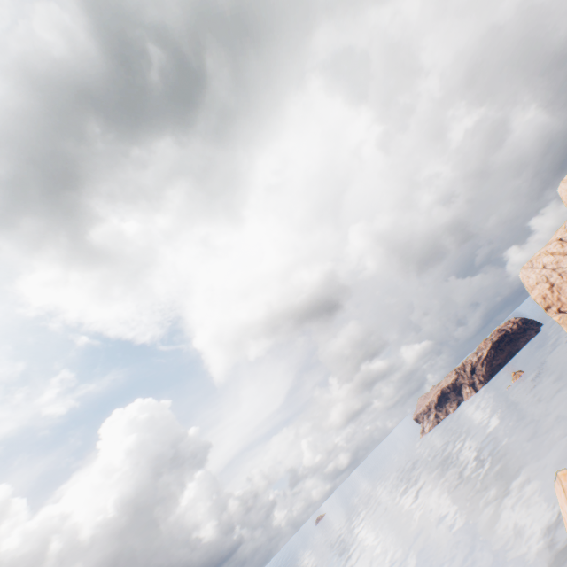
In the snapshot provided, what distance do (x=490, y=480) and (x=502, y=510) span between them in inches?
624

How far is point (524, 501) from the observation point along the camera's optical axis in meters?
54.1

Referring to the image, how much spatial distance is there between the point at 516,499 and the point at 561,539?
18.1m

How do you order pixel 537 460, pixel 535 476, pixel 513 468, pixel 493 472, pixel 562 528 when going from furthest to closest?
pixel 493 472, pixel 513 468, pixel 537 460, pixel 535 476, pixel 562 528

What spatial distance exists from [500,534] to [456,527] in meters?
17.5

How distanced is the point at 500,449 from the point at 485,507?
75.6 ft

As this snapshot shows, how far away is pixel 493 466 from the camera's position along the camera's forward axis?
75.4 metres

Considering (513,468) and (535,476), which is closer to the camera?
(535,476)

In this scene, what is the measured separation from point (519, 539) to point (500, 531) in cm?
639

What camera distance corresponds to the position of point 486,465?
78.9m

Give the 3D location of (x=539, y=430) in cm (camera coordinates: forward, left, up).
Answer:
(7062, -6389, -3653)

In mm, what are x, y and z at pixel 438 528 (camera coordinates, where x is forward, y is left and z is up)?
(73062, -39842, -63131)

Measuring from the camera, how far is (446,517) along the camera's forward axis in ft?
242

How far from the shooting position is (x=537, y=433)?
70.2 m

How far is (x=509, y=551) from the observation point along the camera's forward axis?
47.1 metres

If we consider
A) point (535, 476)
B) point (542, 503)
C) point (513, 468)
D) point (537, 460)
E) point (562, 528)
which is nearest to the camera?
point (562, 528)

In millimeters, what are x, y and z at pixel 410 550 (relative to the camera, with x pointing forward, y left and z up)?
(75625, -33913, -71253)

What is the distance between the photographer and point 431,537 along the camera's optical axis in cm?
7231

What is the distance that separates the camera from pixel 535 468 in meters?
59.6

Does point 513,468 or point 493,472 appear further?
point 493,472

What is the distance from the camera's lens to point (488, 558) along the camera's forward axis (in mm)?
49719

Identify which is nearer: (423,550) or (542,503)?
(542,503)

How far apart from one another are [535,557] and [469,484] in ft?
136
